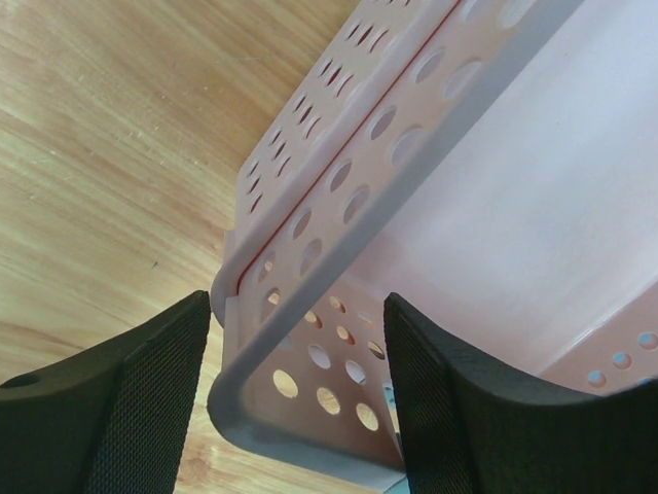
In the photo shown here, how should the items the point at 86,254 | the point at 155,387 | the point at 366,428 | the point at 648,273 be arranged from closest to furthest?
the point at 155,387, the point at 366,428, the point at 86,254, the point at 648,273

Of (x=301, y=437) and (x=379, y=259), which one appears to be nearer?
(x=301, y=437)

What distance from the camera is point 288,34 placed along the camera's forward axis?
0.167m

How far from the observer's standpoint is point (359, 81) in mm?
117

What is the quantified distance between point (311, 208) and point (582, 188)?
0.537 feet

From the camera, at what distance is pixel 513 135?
19.5cm

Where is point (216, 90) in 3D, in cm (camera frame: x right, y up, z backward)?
(-4.4, 6.1, -17.0)

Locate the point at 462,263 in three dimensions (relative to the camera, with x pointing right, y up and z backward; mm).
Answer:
(67, -9, -226)

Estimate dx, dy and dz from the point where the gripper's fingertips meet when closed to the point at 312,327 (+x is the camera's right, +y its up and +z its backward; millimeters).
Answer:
(5, -10, -9)

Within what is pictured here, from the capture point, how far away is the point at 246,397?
10.9 centimetres

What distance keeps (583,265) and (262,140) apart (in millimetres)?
182

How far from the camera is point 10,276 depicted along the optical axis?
0.611 ft

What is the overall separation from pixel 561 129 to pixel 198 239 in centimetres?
16.9

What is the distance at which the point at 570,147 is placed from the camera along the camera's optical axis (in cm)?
20.4

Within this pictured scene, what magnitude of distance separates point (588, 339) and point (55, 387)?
0.276 m

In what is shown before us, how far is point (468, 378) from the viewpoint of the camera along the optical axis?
7.8cm

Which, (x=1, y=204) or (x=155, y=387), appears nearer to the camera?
(x=155, y=387)

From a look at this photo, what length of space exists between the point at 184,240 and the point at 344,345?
0.088 meters

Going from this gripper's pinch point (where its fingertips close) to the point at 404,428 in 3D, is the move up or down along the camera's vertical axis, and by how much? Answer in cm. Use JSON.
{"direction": "down", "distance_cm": 2.7}

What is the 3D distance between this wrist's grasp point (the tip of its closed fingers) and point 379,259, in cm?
7.6

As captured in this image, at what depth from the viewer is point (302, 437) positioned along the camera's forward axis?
0.115 m

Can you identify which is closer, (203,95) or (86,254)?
(203,95)

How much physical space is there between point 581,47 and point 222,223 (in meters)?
0.167

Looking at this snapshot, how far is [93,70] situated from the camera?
156mm

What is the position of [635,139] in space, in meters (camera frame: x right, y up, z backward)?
(0.141, 0.050, -0.207)

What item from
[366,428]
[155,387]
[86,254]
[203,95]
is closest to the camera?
[155,387]

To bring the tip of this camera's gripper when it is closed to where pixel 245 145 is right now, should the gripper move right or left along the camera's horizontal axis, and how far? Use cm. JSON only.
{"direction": "left", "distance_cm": 2.4}
